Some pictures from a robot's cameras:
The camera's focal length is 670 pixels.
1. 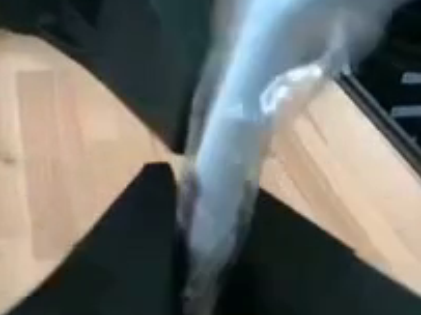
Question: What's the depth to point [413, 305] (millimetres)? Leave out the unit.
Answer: 68

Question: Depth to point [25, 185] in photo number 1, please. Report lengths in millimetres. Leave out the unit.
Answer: 468

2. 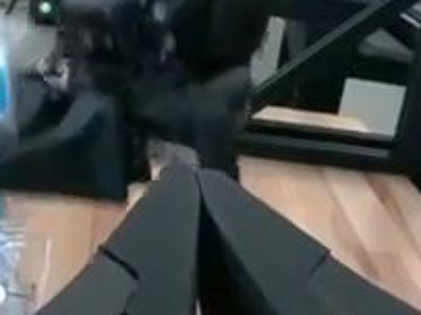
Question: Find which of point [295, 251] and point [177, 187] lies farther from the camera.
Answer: point [177, 187]

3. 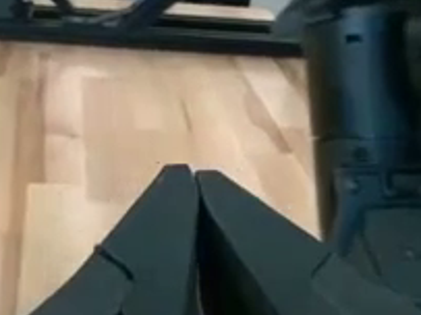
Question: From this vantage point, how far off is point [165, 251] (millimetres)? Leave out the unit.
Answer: 77

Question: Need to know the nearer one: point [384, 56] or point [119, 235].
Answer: point [119, 235]

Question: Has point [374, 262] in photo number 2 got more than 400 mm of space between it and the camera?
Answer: yes

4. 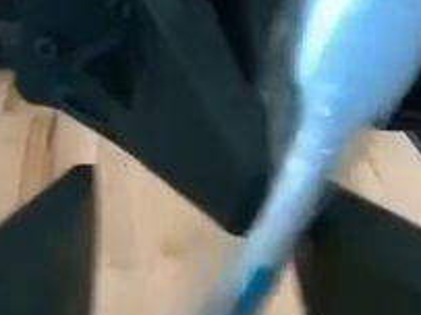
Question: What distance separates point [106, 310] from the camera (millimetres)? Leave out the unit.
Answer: 455

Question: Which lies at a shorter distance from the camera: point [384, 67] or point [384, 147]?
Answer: point [384, 67]

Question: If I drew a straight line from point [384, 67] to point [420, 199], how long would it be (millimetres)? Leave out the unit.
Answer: 485

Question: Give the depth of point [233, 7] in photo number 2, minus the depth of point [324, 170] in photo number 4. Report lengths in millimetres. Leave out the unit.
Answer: 293

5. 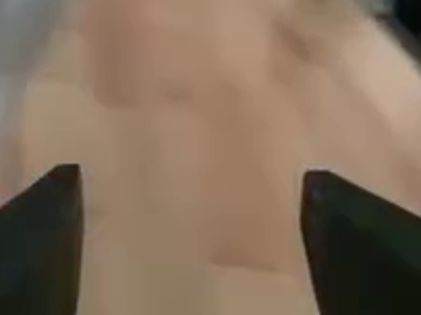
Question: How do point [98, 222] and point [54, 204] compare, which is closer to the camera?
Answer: point [54, 204]

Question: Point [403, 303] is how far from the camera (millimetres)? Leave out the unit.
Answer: 79

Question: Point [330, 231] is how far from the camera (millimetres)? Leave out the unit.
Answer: 97

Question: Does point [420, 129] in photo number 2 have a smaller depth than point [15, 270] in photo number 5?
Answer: no

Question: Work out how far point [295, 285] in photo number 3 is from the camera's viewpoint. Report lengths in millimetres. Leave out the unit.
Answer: 71

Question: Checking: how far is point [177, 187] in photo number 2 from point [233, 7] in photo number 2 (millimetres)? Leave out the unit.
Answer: 313

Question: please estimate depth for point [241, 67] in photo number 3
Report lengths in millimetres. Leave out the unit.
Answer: 798

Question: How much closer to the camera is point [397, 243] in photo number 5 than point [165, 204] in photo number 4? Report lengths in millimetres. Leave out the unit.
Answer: 490

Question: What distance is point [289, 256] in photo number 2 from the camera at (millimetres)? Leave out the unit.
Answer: 77

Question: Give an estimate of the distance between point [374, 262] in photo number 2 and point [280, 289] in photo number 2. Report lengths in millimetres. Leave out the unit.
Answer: 559

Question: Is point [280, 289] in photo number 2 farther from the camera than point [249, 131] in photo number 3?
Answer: no

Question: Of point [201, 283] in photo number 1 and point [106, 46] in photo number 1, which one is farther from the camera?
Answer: point [106, 46] in photo number 1

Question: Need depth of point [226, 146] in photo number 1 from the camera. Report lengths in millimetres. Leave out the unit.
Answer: 83

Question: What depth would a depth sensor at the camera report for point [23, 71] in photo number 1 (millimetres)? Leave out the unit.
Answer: 604

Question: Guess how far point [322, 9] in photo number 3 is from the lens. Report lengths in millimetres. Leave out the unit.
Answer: 260

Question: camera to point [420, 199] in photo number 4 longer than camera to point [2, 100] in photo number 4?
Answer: no

